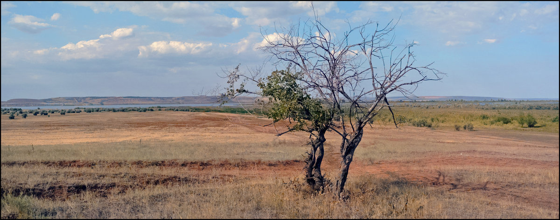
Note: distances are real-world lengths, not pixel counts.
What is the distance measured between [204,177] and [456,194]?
822 cm

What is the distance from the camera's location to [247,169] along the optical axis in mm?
14242

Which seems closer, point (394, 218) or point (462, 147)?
point (394, 218)

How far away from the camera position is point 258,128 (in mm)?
38812

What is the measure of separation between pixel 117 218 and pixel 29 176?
18.7 ft

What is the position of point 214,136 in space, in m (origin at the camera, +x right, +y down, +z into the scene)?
(-5.43, 2.18, 27.59)

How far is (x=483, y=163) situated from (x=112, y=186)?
15.2 meters

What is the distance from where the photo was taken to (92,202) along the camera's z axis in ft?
26.7

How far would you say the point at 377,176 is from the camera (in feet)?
40.0

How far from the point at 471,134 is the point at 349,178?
25280mm

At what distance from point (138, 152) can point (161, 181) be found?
18.8 feet

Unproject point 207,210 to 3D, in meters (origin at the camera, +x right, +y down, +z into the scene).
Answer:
(-1.56, 2.18, 7.21)

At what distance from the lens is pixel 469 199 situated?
902 cm

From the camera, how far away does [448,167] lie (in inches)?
549

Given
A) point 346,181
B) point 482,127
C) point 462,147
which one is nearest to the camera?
point 346,181

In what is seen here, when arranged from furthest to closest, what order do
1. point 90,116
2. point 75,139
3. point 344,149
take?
1. point 90,116
2. point 75,139
3. point 344,149

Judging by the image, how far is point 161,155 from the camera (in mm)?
15836

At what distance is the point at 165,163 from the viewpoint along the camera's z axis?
1441cm

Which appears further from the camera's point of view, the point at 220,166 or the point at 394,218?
the point at 220,166

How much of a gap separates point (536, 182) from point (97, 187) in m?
14.0

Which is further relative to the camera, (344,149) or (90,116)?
(90,116)

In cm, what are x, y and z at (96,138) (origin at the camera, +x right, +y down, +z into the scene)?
(-1374, 215, 2498)

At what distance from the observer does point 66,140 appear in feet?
77.7
